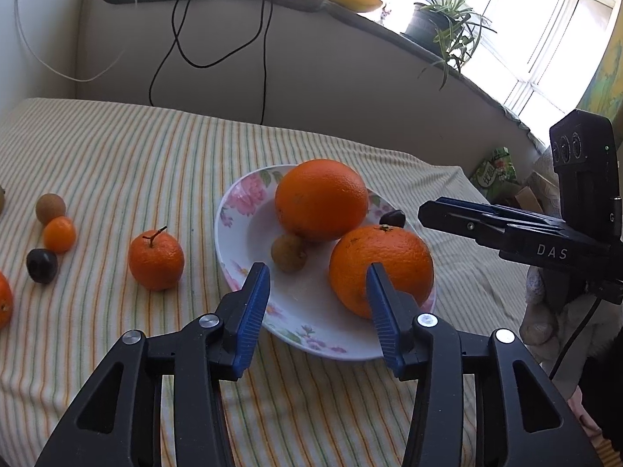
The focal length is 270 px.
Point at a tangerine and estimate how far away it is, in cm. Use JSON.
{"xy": [400, 249], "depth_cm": 15.6}
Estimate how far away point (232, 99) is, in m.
0.481
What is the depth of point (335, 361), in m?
0.152
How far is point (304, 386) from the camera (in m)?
0.132
